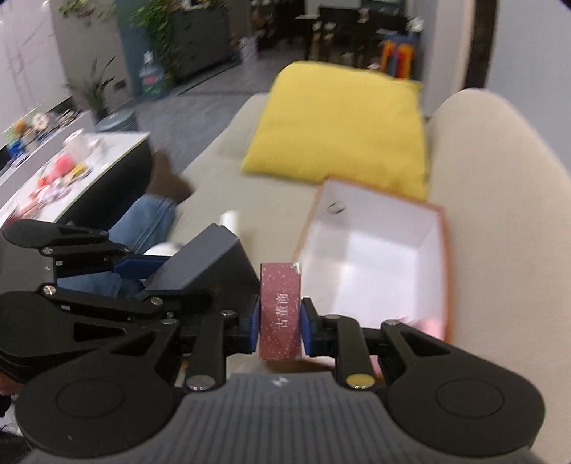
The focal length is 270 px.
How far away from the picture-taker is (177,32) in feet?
7.82

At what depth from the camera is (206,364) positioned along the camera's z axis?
61 mm

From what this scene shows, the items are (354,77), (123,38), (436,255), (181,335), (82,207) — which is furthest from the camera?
(123,38)

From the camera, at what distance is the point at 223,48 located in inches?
124.09

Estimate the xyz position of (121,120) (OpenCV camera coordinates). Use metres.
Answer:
(-0.875, -0.601, 1.166)

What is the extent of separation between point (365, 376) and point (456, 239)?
1.294ft

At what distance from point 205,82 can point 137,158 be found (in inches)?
98.31

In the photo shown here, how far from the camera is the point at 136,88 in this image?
8.098 feet

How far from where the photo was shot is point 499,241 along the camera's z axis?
0.874 ft

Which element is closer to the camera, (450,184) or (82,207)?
(450,184)

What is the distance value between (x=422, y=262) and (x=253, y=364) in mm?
329

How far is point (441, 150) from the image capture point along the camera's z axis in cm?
51.3

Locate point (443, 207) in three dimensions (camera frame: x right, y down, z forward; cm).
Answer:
(28.9, -4.6, 43.4)

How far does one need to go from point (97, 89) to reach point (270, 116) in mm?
2441

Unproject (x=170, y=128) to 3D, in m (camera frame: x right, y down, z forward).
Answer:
(-0.967, -0.879, 2.012)

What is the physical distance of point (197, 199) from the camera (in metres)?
0.63

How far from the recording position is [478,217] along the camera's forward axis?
0.33 m

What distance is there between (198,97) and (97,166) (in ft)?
6.70

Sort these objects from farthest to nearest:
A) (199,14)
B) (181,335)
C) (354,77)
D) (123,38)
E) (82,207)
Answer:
(199,14), (123,38), (82,207), (354,77), (181,335)

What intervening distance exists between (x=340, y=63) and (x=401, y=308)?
3.28 m

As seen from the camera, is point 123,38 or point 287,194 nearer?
point 287,194

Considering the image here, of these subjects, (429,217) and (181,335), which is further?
(429,217)

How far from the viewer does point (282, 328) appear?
0.395 ft
